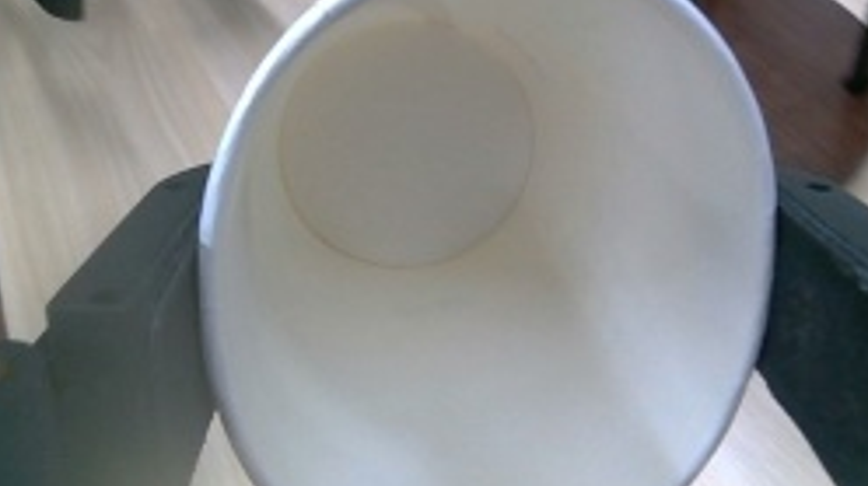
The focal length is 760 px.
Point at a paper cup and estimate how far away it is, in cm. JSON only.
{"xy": [484, 253], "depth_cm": 15.2}
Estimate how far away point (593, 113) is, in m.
0.116
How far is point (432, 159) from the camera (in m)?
0.148
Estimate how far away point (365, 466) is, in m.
0.090
